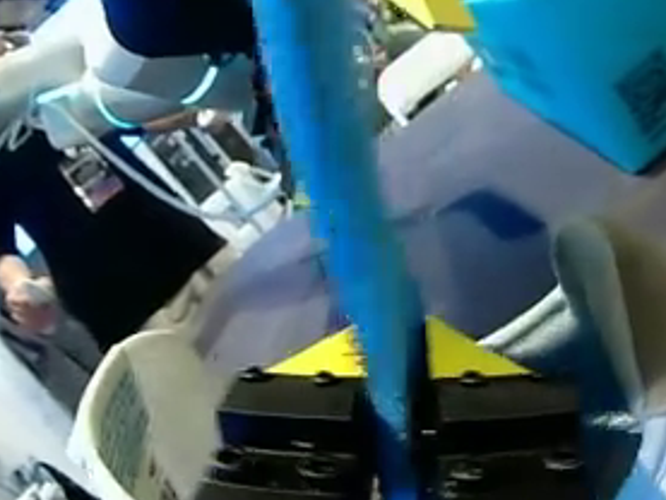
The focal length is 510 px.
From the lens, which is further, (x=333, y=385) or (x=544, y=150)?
(x=544, y=150)

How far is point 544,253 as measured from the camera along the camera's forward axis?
12.10 inches

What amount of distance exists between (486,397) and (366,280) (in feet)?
0.10

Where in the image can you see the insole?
(311, 73)

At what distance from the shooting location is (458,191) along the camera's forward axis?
0.48 meters

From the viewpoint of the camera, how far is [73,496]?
176.3 centimetres

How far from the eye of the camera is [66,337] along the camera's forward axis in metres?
2.64

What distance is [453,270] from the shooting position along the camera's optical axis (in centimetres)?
38.2

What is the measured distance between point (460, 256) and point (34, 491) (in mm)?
2194

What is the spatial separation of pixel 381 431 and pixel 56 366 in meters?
3.23

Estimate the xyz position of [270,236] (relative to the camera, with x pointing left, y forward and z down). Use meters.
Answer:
(0.120, 0.970, -0.023)

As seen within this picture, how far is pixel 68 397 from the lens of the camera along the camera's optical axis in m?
2.82

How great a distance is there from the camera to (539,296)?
280mm

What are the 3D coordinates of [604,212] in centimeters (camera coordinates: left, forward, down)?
(-16.9, 28.5, -1.8)

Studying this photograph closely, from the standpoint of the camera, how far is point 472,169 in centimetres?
49.8

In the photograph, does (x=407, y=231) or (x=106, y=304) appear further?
(x=106, y=304)

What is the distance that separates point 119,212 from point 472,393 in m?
0.98
